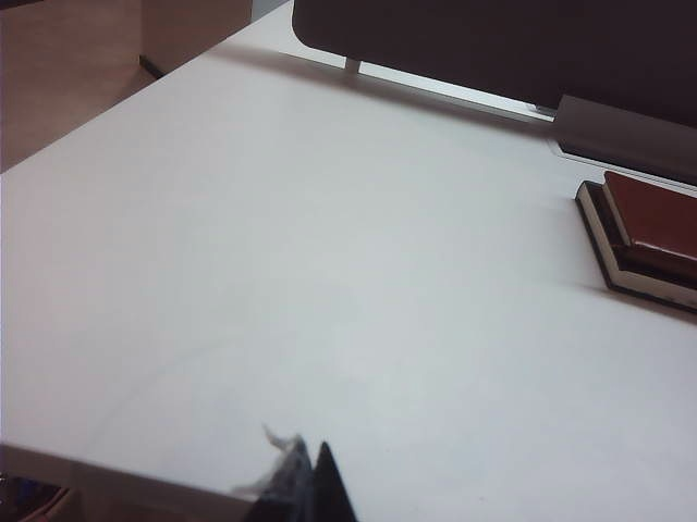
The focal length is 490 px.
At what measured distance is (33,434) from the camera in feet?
0.696

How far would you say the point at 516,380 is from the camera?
0.993ft

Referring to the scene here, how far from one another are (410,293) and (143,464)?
0.653ft

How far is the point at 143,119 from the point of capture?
482 millimetres

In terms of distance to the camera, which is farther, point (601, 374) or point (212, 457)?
point (601, 374)

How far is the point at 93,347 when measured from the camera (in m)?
0.255

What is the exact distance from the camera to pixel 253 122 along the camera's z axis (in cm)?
53.4

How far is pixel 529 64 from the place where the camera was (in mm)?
725

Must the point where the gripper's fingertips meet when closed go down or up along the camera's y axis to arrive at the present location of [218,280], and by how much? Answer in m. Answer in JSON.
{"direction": "up", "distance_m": 0.027}

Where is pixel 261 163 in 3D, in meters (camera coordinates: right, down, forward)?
(-0.089, -0.092, 0.460)

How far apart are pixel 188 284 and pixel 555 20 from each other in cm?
63.5

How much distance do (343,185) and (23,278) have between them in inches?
10.38

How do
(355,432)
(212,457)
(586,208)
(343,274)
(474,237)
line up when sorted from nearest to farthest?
1. (212,457)
2. (355,432)
3. (343,274)
4. (474,237)
5. (586,208)

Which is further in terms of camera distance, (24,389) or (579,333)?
(579,333)

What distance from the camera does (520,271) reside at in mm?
405

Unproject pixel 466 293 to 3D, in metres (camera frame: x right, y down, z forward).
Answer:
(0.080, 0.023, 0.364)

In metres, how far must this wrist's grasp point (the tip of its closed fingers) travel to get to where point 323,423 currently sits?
0.159

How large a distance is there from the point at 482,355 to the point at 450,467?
0.292ft

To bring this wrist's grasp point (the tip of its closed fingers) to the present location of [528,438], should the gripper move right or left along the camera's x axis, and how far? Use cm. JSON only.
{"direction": "right", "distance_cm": 10.2}

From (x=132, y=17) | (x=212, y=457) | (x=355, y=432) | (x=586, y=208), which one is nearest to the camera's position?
(x=212, y=457)

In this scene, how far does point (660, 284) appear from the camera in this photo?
0.402 metres

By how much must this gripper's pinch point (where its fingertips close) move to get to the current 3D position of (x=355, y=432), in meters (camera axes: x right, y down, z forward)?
(0.008, 0.047, 0.153)

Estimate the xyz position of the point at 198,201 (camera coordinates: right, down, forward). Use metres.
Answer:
(-0.124, -0.047, 0.386)

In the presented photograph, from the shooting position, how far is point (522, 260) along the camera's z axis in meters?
0.420

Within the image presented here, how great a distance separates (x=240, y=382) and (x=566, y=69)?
26.82 inches

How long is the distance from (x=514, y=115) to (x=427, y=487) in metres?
0.665

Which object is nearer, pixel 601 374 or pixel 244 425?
pixel 244 425
